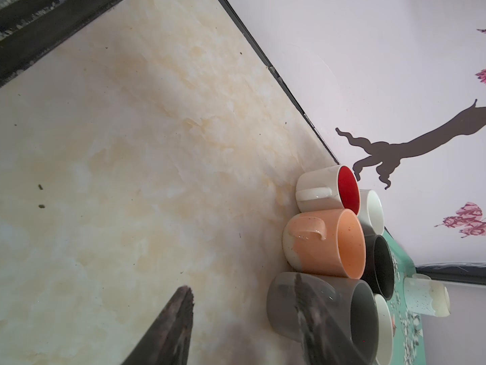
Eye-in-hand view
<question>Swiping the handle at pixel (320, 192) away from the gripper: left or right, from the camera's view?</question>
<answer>right</answer>
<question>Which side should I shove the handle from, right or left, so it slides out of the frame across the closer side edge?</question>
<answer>left</answer>
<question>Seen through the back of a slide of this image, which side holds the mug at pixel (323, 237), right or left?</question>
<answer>left</answer>
